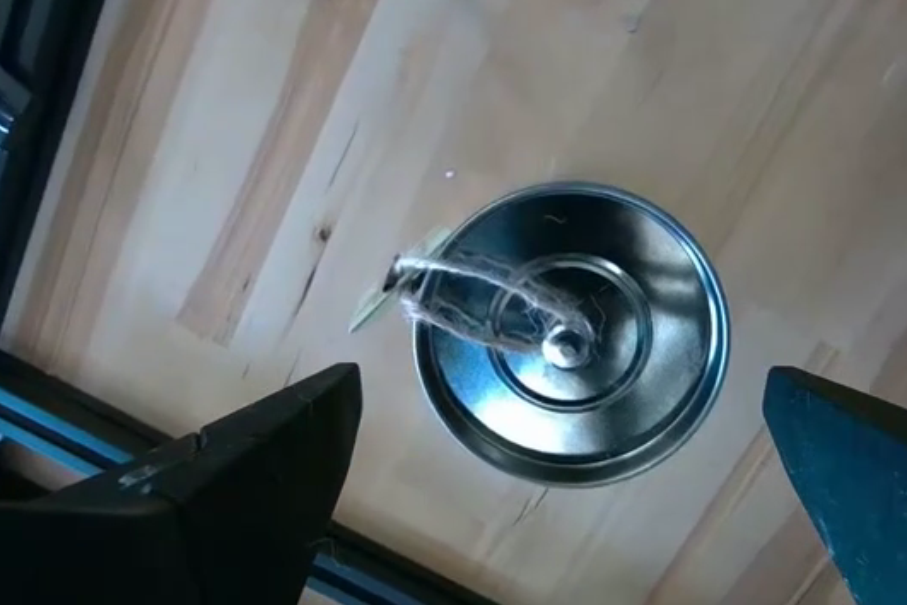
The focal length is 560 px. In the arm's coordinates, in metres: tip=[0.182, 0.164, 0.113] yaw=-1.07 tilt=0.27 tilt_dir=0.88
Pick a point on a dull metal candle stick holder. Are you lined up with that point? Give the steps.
Dull metal candle stick holder: pixel (566, 351)
Going straight down, the gripper lands at: (570, 376)
Error right in the picture ≈ -0.001 m
Error up in the picture ≈ 0.006 m
Picture right, in the arm's axes = (cos(yaw), sin(yaw)) = (cos(-1.07), sin(-1.07)) = (0.480, -0.877)
Picture up, in the arm's axes = (-sin(yaw), cos(yaw)) = (0.877, 0.480)
Move = error right * picture right + error up * picture up = -0.001 * (0.480, -0.877) + 0.006 * (0.877, 0.480) = (0.005, 0.004) m
New position = tip + move = (0.182, 0.164) + (0.005, 0.004) = (0.187, 0.168) m
Distance to move = sqrt(0.005^2 + 0.004^2) = 0.006 m
Lined up (within 0.02 m)? 0.006 < 0.02, so yes
